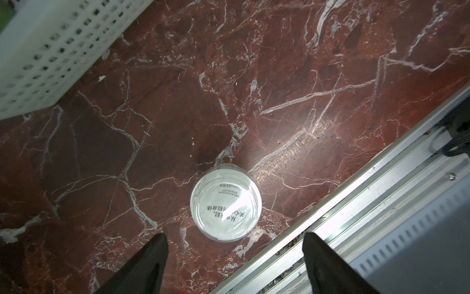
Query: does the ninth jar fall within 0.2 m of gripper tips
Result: Yes.
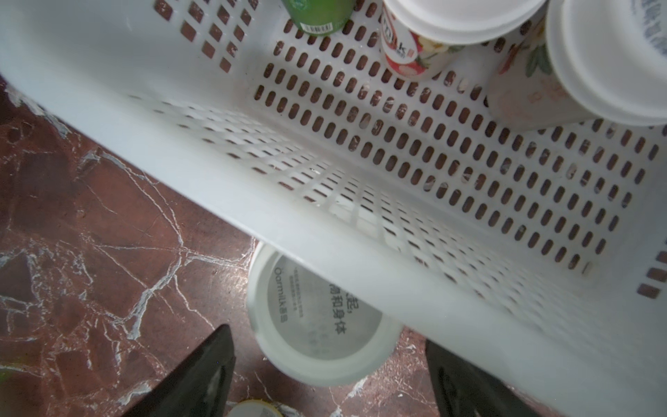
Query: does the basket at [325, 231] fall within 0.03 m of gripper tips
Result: No.
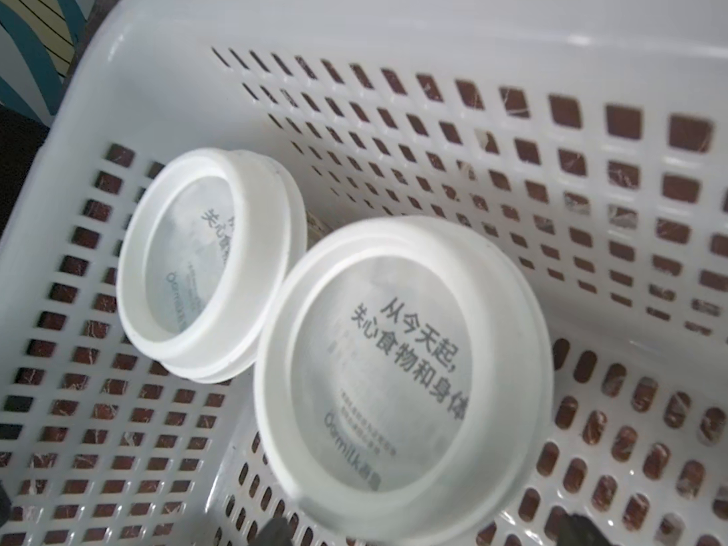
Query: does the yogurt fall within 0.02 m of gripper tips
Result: No.
